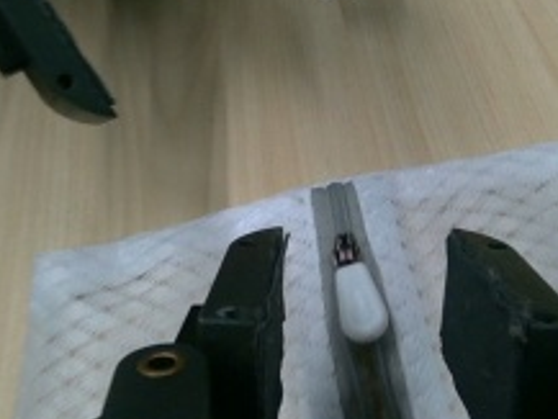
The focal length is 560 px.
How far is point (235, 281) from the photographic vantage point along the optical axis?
8.1 centimetres

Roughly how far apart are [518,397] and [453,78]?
133 mm

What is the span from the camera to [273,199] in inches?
6.33

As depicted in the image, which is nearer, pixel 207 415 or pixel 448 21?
pixel 207 415

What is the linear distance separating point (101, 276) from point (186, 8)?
113 millimetres

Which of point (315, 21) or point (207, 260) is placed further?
point (315, 21)

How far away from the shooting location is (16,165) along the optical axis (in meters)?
0.181

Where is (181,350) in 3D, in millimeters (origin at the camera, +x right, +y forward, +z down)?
(-12, 72, 18)

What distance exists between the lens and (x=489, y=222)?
0.146 metres

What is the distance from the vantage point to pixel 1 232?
16.8cm

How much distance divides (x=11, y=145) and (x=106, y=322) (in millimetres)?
77

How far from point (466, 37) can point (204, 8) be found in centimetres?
9.7

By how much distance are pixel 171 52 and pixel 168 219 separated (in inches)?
2.80

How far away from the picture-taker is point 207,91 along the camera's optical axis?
19.0cm

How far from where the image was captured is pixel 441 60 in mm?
185

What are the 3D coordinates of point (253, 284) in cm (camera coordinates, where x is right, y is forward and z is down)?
(-0.4, 8.0, 1.1)

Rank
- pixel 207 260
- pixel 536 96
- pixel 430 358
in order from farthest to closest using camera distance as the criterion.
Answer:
pixel 536 96
pixel 207 260
pixel 430 358

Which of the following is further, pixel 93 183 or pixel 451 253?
pixel 93 183

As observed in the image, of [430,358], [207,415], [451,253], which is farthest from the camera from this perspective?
[430,358]

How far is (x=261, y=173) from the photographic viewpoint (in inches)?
6.63

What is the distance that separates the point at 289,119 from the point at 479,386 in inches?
4.56

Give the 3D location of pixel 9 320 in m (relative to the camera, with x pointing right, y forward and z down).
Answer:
(-0.072, 0.151, 0.030)

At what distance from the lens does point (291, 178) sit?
0.544ft
